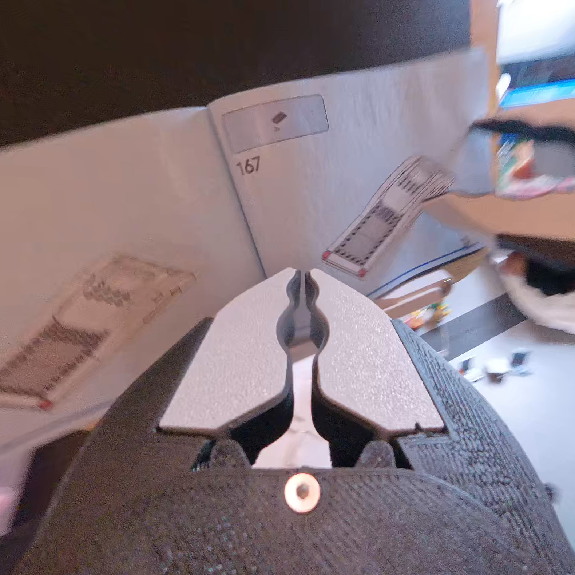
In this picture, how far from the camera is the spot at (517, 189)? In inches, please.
Around 10.7 inches.

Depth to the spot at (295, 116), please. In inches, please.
It's roughly 6.1 inches from the lens.

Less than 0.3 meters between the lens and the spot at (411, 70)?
Yes.

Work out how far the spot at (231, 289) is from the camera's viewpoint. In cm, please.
15.5 centimeters, roughly.

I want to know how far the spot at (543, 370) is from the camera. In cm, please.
29.9 centimeters, roughly.

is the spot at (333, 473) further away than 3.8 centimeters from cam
Yes.

